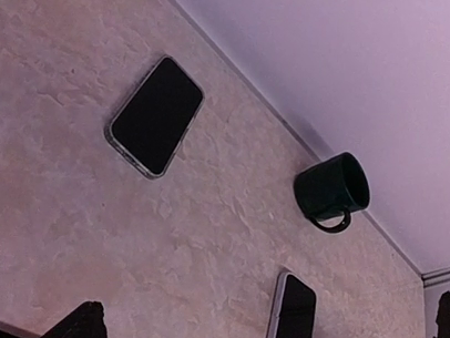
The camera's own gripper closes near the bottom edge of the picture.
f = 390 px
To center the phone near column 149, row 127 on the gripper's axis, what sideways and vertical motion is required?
0.121 m left, then 0.081 m down

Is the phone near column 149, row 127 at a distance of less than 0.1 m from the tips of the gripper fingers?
No

